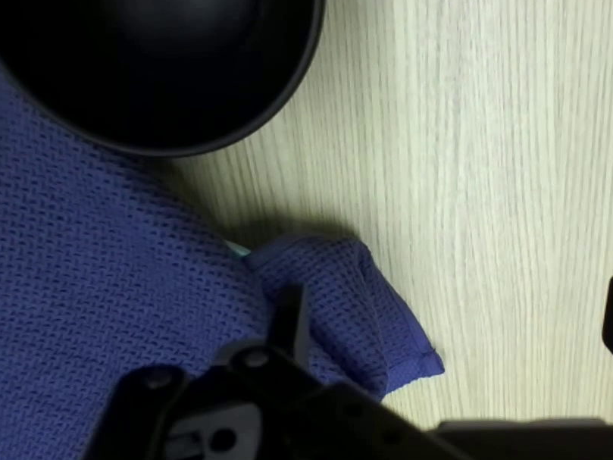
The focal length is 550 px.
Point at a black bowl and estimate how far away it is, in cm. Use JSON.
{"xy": [157, 56], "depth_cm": 24.5}
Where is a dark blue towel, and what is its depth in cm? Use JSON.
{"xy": [73, 283], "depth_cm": 25.7}
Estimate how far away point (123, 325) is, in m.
0.258
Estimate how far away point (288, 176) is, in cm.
28.5
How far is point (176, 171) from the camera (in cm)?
27.8
